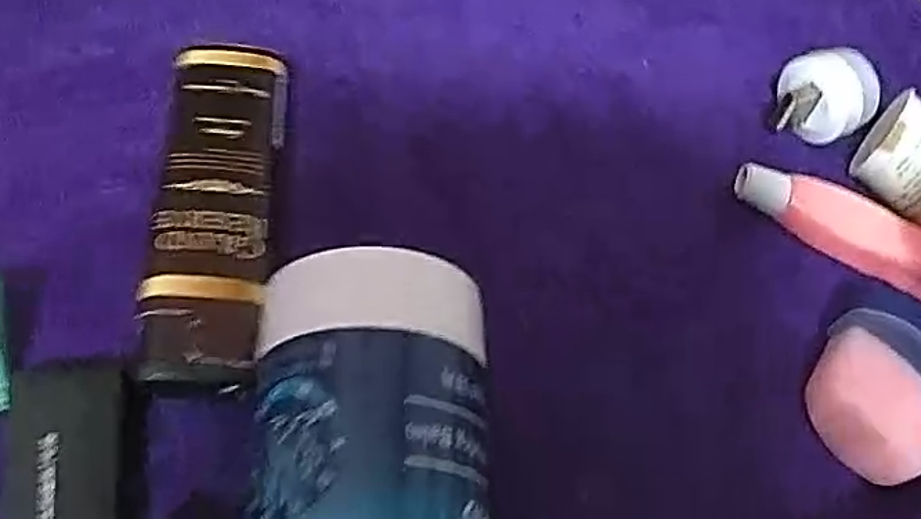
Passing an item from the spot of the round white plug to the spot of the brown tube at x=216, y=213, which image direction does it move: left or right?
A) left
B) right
A)
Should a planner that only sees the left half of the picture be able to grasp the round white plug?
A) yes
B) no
B)
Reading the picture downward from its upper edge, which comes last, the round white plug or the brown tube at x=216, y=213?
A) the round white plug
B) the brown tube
B)
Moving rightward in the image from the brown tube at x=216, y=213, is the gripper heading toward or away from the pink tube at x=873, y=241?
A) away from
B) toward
B)
